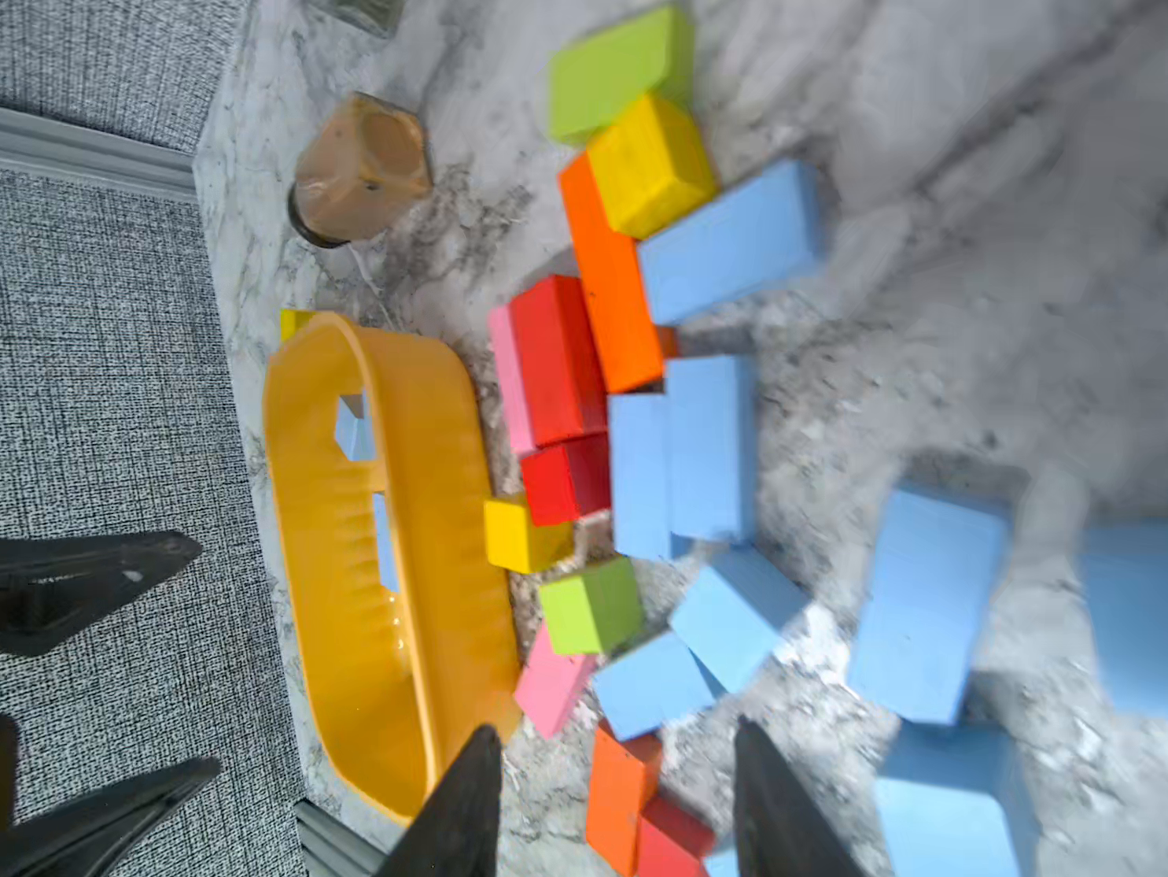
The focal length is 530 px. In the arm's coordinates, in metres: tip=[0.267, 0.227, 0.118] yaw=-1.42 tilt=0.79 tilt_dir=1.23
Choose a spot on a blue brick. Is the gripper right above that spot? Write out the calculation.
Blue brick: at (953, 795)
Where the gripper would land: (839, 591)
Offset right in the picture ≈ 0.040 m
Offset up in the picture ≈ -0.032 m
Picture right, in the arm's axes = (cos(yaw), sin(yaw)) = (cos(-1.42), sin(-1.42)) = (0.150, -0.989)
Picture up, in the arm's axes = (-sin(yaw), cos(yaw)) = (0.989, 0.150)
Move = offset right · picture right + offset up · picture up = 0.040 · (0.150, -0.989) + (-0.032) · (0.989, 0.150) = (-0.026, -0.044) m
Goal = tip + move = (0.267, 0.227) + (-0.026, -0.044) = (0.241, 0.183) m
Length of the move = √((-0.026)² + (-0.044)²) = 0.051 m
Lined up (within 0.02 m)? 0.051 ≥ 0.02, so no
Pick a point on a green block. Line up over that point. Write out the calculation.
Green block: at (628, 61)
Where the gripper would land: (839, 591)
Offset right in the picture ≈ -0.077 m
Offset up in the picture ≈ 0.172 m
Picture right, in the arm's axes = (cos(yaw), sin(yaw)) = (cos(-1.42), sin(-1.42)) = (0.150, -0.989)
Picture up, in the arm's axes = (-sin(yaw), cos(yaw)) = (0.989, 0.150)
Move = offset right · picture right + offset up · picture up = -0.077 · (0.150, -0.989) + 0.172 · (0.989, 0.150) = (0.159, 0.102) m
Goal = tip + move = (0.267, 0.227) + (0.159, 0.102) = (0.426, 0.329) m
Length of the move = √(0.159² + 0.102²) = 0.189 m
Lined up to begin with (within 0.02 m)? 0.189 ≥ 0.02, so no
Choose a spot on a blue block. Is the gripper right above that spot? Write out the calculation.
Blue block: at (749, 241)
Where the gripper would land: (839, 591)
Offset right in the picture ≈ -0.027 m
Offset up in the picture ≈ 0.105 m
Picture right, in the arm's axes = (cos(yaw), sin(yaw)) = (cos(-1.42), sin(-1.42)) = (0.150, -0.989)
Picture up, in the arm's axes = (-sin(yaw), cos(yaw)) = (0.989, 0.150)
Move = offset right · picture right + offset up · picture up = -0.027 · (0.150, -0.989) + 0.105 · (0.989, 0.150) = (0.100, 0.042) m
Goal = tip + move = (0.267, 0.227) + (0.100, 0.042) = (0.367, 0.269) m
Length of the move = √(0.100² + 0.042²) = 0.108 m
Lined up (within 0.02 m)? 0.108 ≥ 0.02, so no
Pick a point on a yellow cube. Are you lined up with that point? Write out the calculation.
Yellow cube: at (649, 162)
Where the gripper would land: (839, 591)
Offset right in the picture ≈ -0.056 m
Offset up in the picture ≈ 0.130 m
Picture right, in the arm's axes = (cos(yaw), sin(yaw)) = (cos(-1.42), sin(-1.42)) = (0.150, -0.989)
Picture up, in the arm's axes = (-sin(yaw), cos(yaw)) = (0.989, 0.150)
Move = offset right · picture right + offset up · picture up = -0.056 · (0.150, -0.989) + 0.130 · (0.989, 0.150) = (0.120, 0.075) m
Goal = tip + move = (0.267, 0.227) + (0.120, 0.075) = (0.387, 0.302) m
Length of the move = √(0.120² + 0.075²) = 0.142 m
Lined up (within 0.02 m)? 0.142 ≥ 0.02, so no
